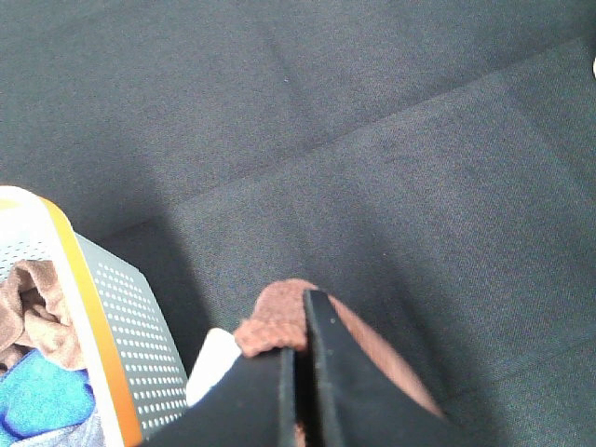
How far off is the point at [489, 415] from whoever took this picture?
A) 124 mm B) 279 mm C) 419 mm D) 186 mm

C

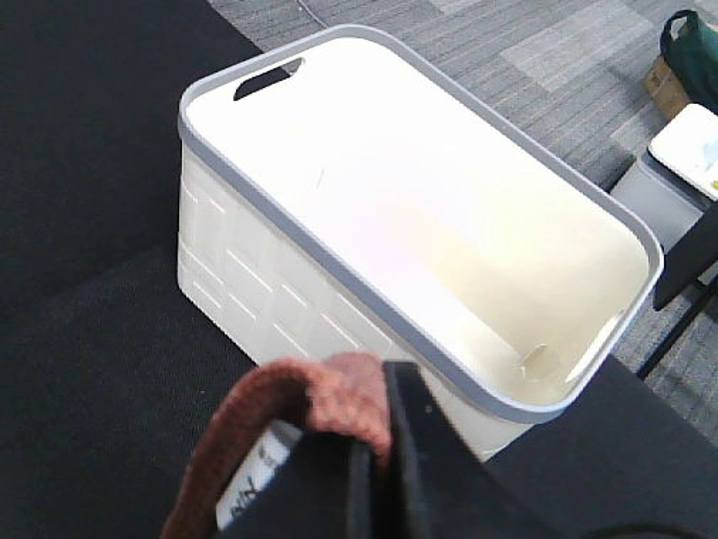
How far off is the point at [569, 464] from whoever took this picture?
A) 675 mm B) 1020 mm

A

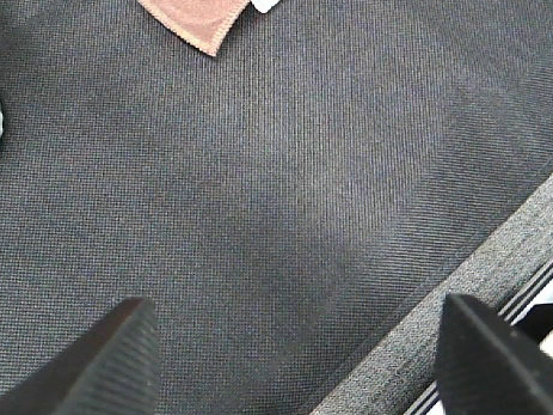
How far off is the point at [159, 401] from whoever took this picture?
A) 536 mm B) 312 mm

B

